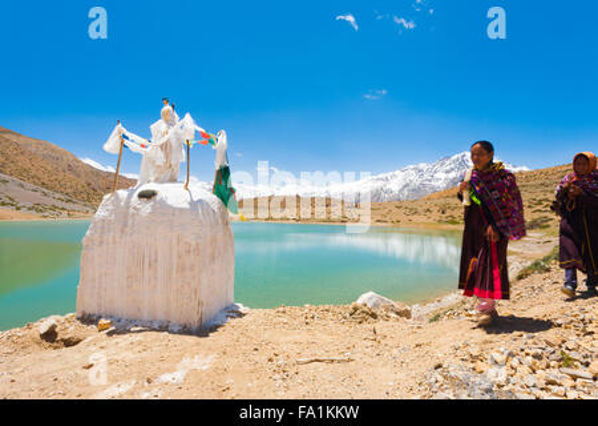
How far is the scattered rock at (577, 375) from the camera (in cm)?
264.5
